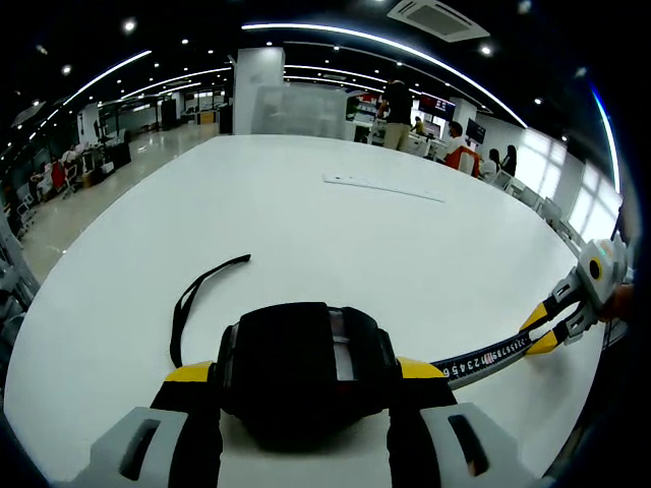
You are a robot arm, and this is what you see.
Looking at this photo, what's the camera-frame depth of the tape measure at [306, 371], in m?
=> 0.069 m
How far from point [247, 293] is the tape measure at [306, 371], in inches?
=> 4.9 in
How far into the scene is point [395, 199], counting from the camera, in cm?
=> 35.7 cm
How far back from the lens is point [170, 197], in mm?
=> 309 mm
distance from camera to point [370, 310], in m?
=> 0.177 m
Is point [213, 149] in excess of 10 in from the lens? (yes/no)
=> yes
